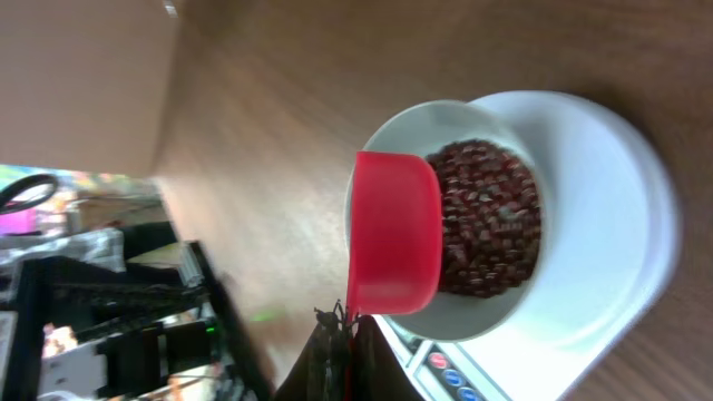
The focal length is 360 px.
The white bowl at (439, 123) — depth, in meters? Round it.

It's roughly 0.20 m from the lens.

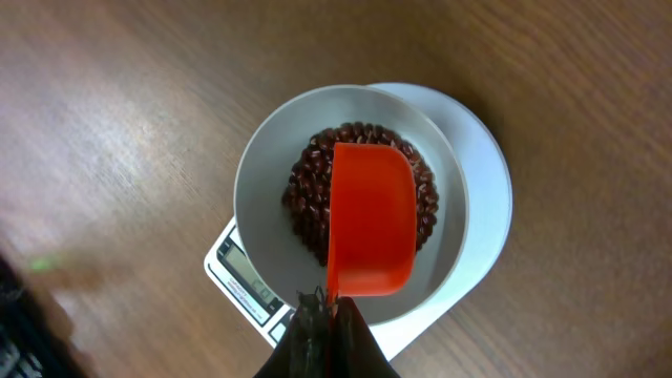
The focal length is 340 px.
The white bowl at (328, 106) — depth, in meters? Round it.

It's roughly 0.18 m from the lens.

